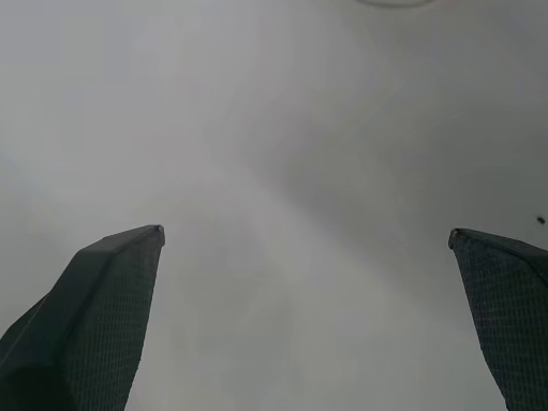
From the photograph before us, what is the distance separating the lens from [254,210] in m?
0.183

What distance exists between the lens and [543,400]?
7.0cm

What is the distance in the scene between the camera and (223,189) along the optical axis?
0.617 ft

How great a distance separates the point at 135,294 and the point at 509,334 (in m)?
0.072

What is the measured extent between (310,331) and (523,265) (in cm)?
9.7

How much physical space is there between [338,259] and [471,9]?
145mm

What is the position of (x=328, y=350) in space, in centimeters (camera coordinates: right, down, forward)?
(2.0, 5.3, 15.5)

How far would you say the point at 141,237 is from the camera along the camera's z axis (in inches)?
3.48

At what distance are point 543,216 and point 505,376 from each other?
11.0cm

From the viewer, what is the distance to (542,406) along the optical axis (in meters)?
0.070

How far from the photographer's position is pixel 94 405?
0.210 ft

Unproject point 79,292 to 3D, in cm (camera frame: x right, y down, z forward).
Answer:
(-3.0, 1.4, 6.5)

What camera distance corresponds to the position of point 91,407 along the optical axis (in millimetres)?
63

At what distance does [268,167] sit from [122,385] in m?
0.128

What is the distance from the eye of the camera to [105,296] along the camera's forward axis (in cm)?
6.8

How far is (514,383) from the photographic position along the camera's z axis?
0.078 meters

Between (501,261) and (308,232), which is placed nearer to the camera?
(501,261)

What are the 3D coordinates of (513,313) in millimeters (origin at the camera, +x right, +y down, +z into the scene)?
(44, 20, 78)
